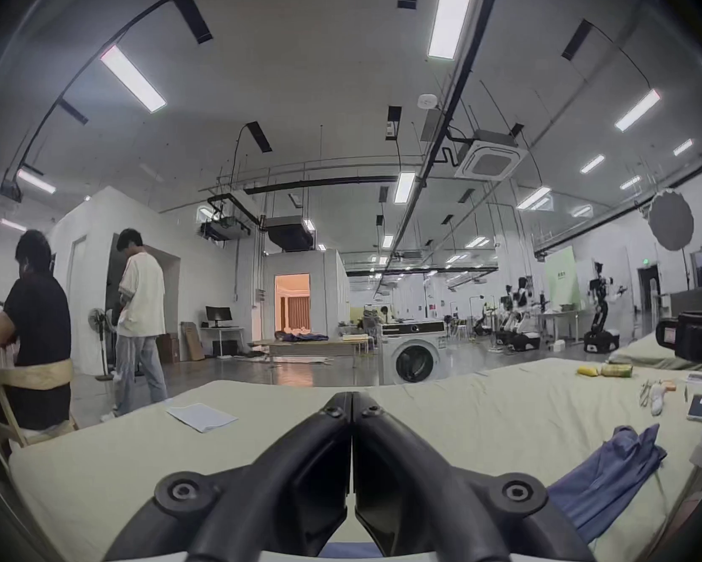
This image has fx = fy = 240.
How far away from the viewer does the spot at pixel (187, 185) sit?
[A] 6.33 m [B] 10.77 m
A
Report the depth value at the spot at pixel (270, 127).
[A] 3.02 m [B] 7.50 m [C] 4.76 m
C
What is the range offset of the spot at pixel (369, 127) behind the spot at pixel (406, 356)?
[A] 1.43 m [B] 0.71 m [C] 2.87 m [D] 0.35 m
C
